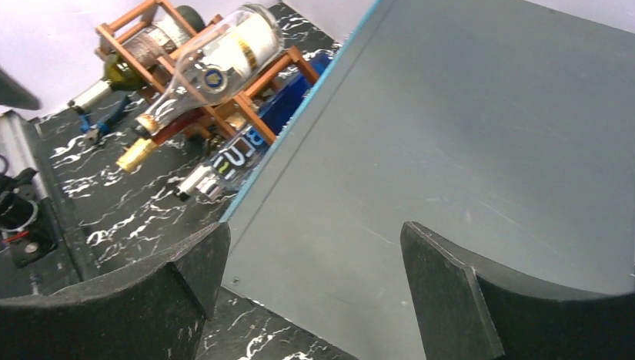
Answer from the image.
In this picture, how far from the camera is point (x=30, y=287)? -> Approx. 22.4 in
Estimate the camera's range to point (x=282, y=240). -> Approx. 9.5 in
Tell me the distance from the viewpoint to point (x=310, y=112). -> Approx. 11.9 in
please estimate depth for point (x=129, y=318) -> Approx. 2.8 in
